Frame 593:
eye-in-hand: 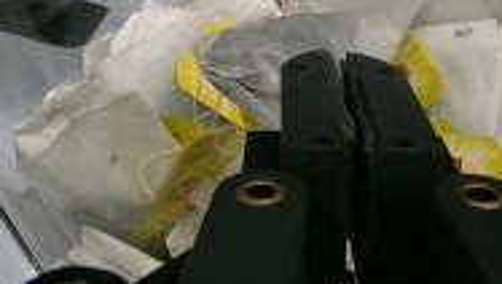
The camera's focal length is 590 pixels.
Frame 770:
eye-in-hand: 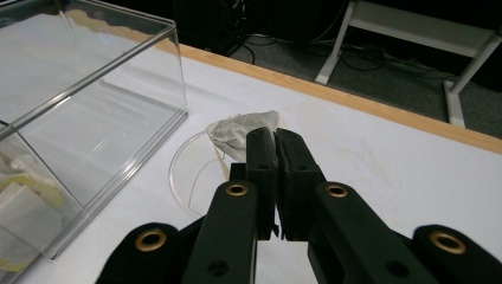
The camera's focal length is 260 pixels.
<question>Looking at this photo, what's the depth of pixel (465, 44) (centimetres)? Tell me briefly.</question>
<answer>Close to 142.9 cm.</answer>
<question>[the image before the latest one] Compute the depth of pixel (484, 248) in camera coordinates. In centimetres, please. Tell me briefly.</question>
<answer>Roughly 6.3 cm from the viewpoint.</answer>
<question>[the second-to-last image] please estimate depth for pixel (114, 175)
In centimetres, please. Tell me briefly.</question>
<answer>Estimated at 15.8 cm.</answer>
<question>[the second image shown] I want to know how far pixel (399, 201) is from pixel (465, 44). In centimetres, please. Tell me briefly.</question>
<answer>Straight line: 169.3 cm.</answer>
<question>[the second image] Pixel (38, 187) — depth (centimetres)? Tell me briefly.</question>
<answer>Looks like 16.4 cm.</answer>
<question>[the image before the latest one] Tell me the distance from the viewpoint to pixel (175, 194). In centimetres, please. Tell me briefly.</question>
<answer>About 15.8 cm.</answer>
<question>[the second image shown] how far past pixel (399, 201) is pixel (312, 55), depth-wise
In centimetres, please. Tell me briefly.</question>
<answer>Close to 153.4 cm.</answer>
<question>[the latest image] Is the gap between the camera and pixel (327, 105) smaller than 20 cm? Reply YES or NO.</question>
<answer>NO.</answer>
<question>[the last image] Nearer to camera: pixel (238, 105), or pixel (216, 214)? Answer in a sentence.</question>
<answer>Pixel (216, 214) is closer.</answer>
